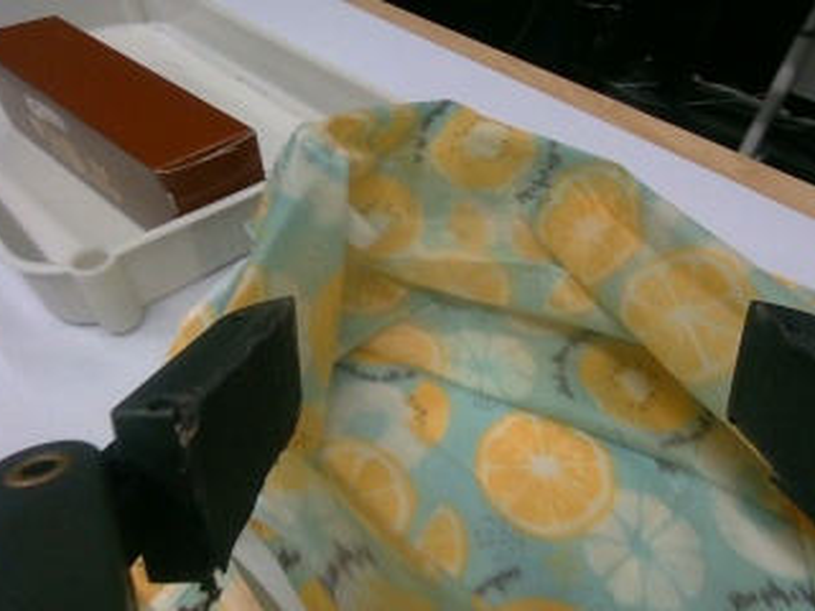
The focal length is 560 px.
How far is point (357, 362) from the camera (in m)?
0.234
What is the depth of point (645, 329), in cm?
20.2
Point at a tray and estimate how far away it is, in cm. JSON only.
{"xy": [98, 266], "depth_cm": 21.6}
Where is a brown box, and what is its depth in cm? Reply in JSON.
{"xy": [161, 154], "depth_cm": 23.0}
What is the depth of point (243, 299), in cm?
14.8
